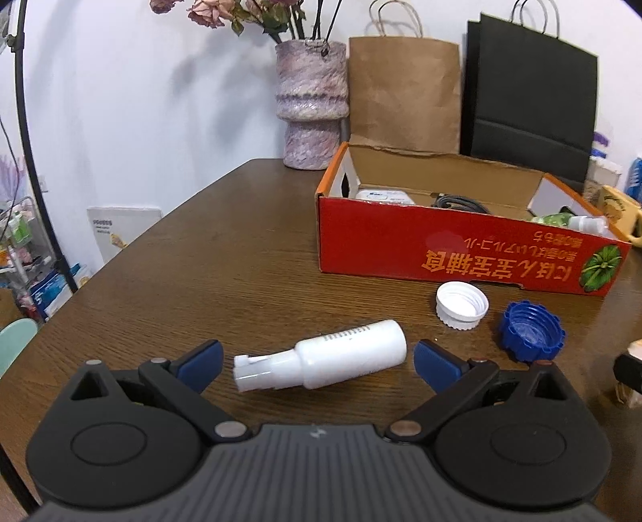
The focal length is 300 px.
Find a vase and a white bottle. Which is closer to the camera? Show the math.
Vase: at (311, 68), depth ≈ 40.2 cm
White bottle: at (335, 357), depth ≈ 15.2 cm
Depths: 15.2 < 40.2
Answer: white bottle
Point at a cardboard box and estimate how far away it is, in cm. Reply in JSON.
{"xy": [417, 241], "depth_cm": 22.1}
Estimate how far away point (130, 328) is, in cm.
19.7
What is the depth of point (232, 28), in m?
0.349
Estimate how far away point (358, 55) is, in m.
0.440
